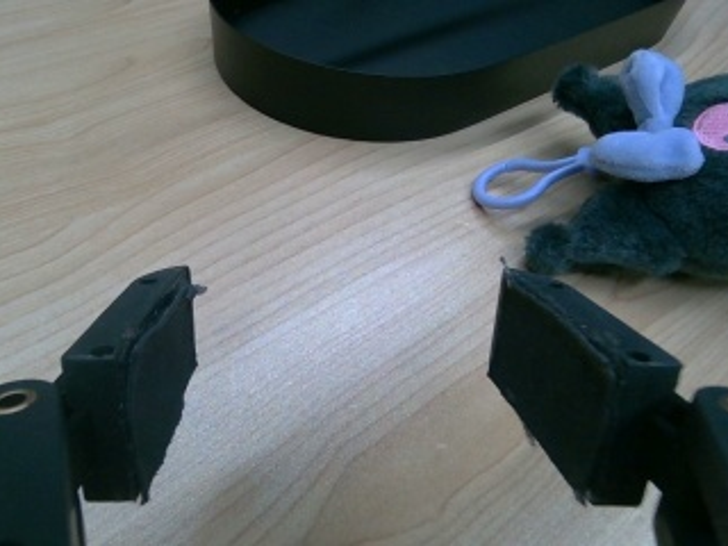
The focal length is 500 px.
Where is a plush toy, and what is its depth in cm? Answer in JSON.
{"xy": [681, 214], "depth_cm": 14.9}
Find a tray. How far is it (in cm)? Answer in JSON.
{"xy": [328, 51], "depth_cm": 25.0}
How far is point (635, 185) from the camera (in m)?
0.159
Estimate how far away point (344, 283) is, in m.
0.163
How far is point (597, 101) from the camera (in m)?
0.185
